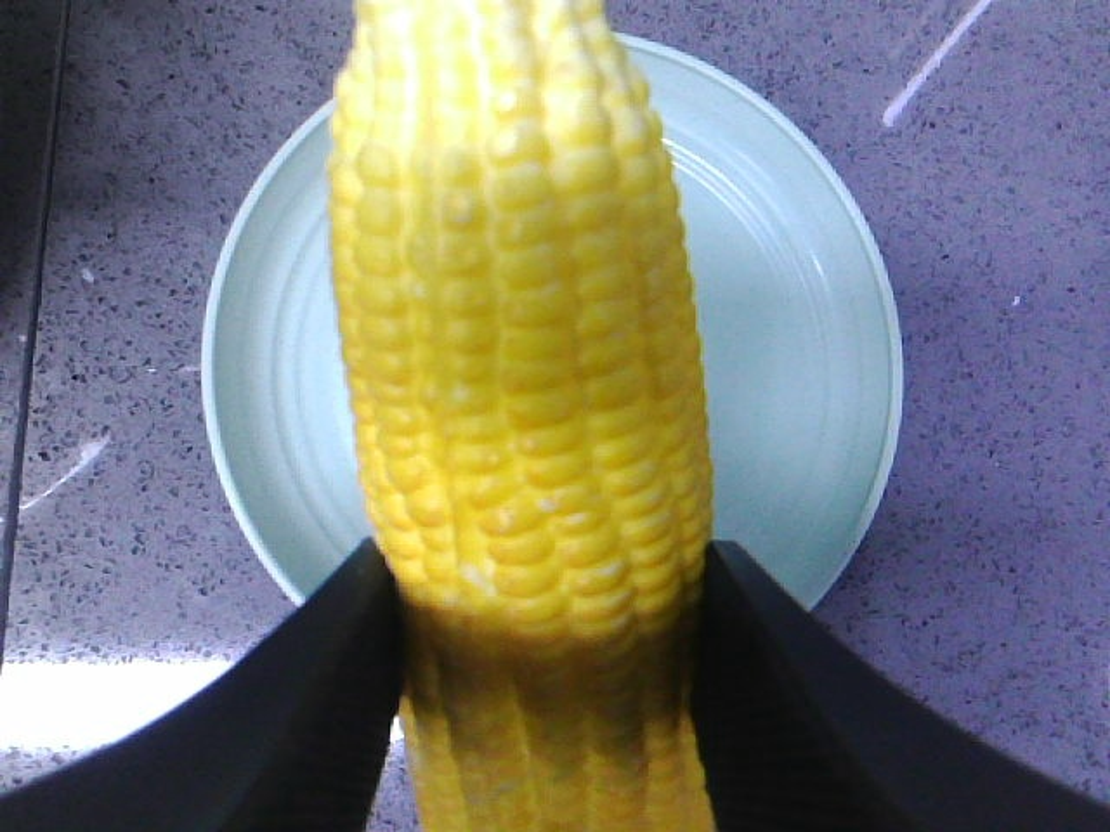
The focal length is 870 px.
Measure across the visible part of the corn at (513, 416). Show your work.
Physical size ≈ 4.2 cm
Edge pixels: (357, 430), (703, 401)
Size in the image = √((703 - 357)² + (430 - 401)²) = 347 px
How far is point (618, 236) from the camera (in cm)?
9.1
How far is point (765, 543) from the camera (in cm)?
25.4
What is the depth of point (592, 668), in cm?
10.6
